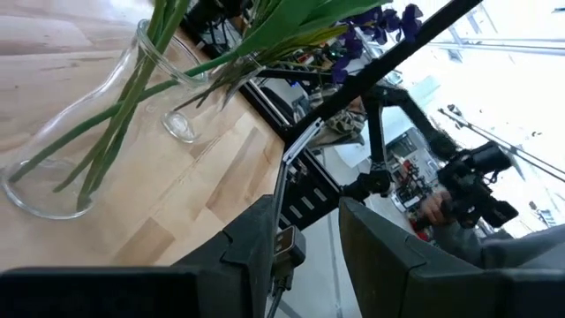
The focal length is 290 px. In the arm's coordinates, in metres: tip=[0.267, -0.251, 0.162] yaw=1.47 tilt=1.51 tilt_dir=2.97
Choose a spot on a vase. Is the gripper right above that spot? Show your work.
Vase: at (36, 176)
Going straight down, the gripper lands: below the image
Error right in the image ≈ -0.087 m
Error up in the image ≈ 0.072 m
Image right, in the arm's axes = (cos(yaw), sin(yaw)) = (cos(1.47), sin(1.47)) = (0.101, 0.995)
Image up, in the arm's axes = (-sin(yaw), cos(yaw)) = (-0.995, 0.101)
Move = error right × image right + error up × image up = -0.087 × (0.101, 0.995) + 0.072 × (-0.995, 0.101) = (-0.080, -0.079) m
Target = tip + move = (0.267, -0.251) + (-0.080, -0.079) = (0.187, -0.330) m
Length of the move = √((-0.080)² + (-0.079)²) = 0.112 m
Lined up (within 0.02 m)? 0.112 ≥ 0.02, so no
